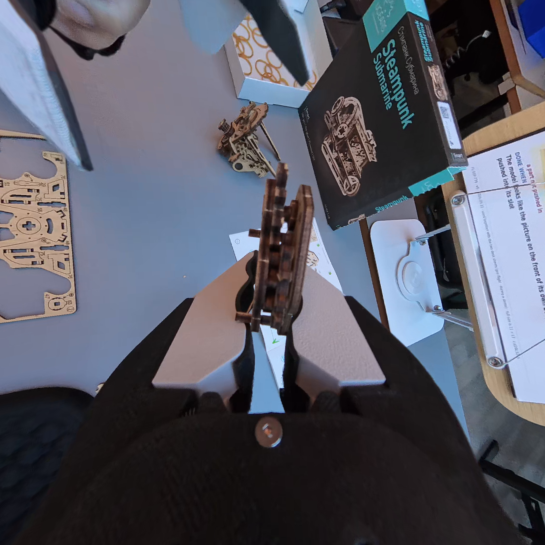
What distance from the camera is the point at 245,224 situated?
0.294 m

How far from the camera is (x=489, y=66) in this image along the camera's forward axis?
1.215m

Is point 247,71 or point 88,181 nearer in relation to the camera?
point 88,181

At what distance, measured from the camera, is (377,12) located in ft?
0.751

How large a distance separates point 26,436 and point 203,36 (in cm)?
29.5

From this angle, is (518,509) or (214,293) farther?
(518,509)

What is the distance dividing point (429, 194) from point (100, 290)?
221.4 cm

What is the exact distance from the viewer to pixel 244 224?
294 mm

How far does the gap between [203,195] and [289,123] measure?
191mm

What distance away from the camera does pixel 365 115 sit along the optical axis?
0.264 m

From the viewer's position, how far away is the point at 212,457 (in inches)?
1.82

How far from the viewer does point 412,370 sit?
6.7 centimetres

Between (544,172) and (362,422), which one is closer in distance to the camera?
(362,422)

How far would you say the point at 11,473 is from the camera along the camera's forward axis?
0.165 meters

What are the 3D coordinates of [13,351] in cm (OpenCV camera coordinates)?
(-21.0, 6.4, 18.6)

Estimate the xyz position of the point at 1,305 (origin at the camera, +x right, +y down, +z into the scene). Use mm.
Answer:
(-220, 27, 185)

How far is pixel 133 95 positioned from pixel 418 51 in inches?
11.44

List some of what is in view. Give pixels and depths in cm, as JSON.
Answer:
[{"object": "dark kit box", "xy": [380, 118], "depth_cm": 25.1}, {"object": "half-built model", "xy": [244, 141], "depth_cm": 26.4}, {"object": "punched wood sheet", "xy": [35, 233], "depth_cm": 20.0}, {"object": "gear block", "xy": [280, 247], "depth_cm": 6.8}, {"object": "grey table", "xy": [141, 123], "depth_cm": 25.3}]
